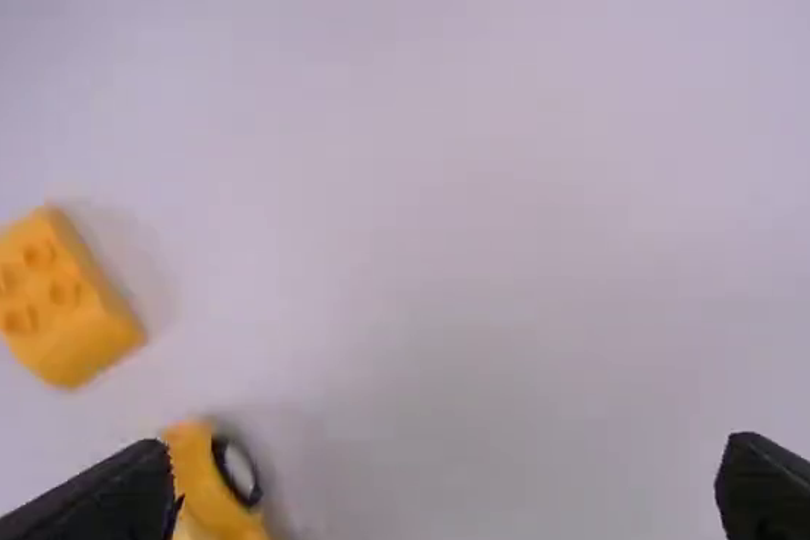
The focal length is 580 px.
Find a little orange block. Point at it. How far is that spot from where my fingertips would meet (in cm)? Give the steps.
Where the fingertips would meet: pixel (449, 470), depth ≈ 9.5 cm
Little orange block: pixel (62, 304), depth ≈ 19.1 cm
Forward = object depth - fingertip depth = 19.1 - 9.5 = 9.6 cm
Right of the fingertips ≈ -12.9 cm
Down from the fingertips ≈ -2.0 cm
Total distance = √(forward² + right² + down²) = √(9.6² + (-12.9)² + (-2.0)²) = 16.2 cm
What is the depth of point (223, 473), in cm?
18.3
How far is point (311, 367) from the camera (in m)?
0.21
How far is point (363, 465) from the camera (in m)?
0.21
